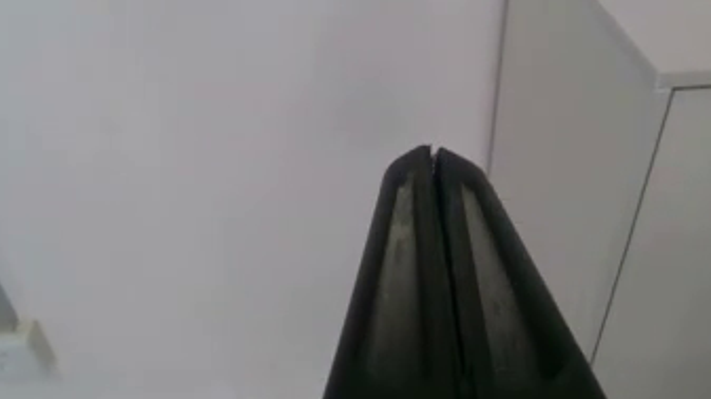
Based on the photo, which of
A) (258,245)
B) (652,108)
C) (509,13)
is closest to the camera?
(652,108)

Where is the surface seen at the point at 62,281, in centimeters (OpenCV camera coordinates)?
(-33.6, 9.4, 79.3)

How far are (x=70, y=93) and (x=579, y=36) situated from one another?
1.531 feet

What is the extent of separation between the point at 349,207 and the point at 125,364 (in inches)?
14.46

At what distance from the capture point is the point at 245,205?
2.485 ft

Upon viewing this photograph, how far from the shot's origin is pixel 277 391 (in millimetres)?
952

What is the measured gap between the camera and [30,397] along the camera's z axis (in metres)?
0.903

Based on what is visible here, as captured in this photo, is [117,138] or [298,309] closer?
[117,138]

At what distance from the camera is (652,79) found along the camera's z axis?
0.370 meters

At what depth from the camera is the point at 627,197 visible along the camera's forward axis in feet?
1.369

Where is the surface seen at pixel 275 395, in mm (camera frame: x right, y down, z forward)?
(-113, 272, 958)

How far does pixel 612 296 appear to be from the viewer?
18.56 inches

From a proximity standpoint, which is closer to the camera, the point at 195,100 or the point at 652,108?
the point at 652,108

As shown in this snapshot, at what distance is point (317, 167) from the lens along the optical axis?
0.737 m

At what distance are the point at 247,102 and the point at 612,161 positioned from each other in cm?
37.6

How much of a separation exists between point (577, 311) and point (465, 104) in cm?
27.4

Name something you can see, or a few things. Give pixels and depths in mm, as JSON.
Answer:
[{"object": "cabinet", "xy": [697, 235], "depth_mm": 444}]

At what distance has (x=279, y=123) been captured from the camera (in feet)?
2.303
